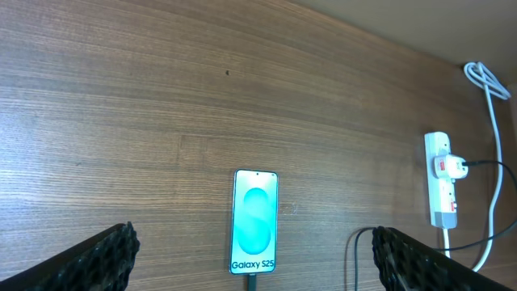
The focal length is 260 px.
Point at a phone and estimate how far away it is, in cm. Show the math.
Position in the image: (255, 184)
Opposite edges: (252, 272), (256, 170)
Size in pixels = √((256 − 252)² + (272 − 170)²) = 102 px
True size ≈ 14.2 cm
Depth = focal length × true size ÷ size in pixels = 260 × 14.2 ÷ 102 = 36.2 cm
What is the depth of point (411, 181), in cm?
54.4
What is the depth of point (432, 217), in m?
0.55
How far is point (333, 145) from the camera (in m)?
0.47
